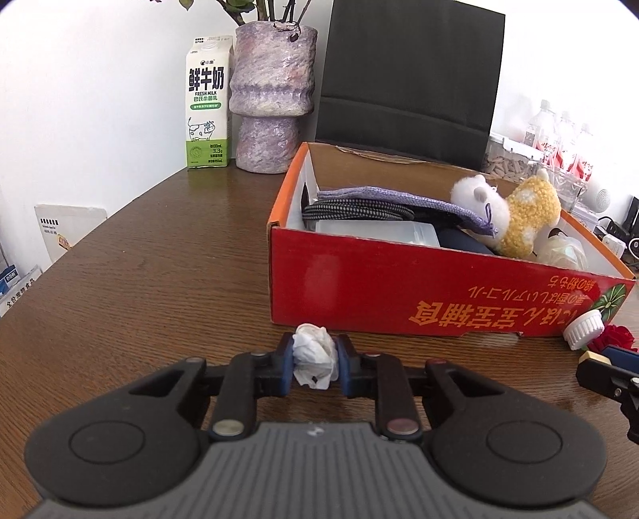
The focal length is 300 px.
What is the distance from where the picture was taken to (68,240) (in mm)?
729

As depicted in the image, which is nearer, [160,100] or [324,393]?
[324,393]

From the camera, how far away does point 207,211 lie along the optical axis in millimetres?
322

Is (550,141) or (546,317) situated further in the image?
(550,141)

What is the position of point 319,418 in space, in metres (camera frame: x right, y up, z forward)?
(0.001, -0.077, 0.139)

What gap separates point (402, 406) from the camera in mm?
68

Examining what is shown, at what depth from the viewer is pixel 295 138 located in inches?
17.27

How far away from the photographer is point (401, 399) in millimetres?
71

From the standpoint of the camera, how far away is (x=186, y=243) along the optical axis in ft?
0.86

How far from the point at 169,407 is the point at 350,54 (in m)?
0.43

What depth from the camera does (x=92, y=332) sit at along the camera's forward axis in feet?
0.53

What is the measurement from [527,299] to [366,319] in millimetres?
115

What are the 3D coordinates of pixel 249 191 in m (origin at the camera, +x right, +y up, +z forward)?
(-0.089, 0.101, 0.381)

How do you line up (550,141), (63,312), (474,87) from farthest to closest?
(550,141), (474,87), (63,312)

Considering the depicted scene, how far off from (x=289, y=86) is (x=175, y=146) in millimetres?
314

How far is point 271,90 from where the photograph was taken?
362mm

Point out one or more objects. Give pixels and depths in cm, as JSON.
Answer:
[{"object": "crumpled white tissue", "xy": [314, 359], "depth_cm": 12.9}, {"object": "milk carton", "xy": [207, 107], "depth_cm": 40.9}, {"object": "purple vase", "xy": [271, 96], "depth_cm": 36.7}, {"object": "red cardboard box", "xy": [399, 295], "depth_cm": 16.6}, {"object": "plush toy", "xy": [514, 215], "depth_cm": 26.2}]

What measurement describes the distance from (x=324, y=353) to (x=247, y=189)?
30.6cm
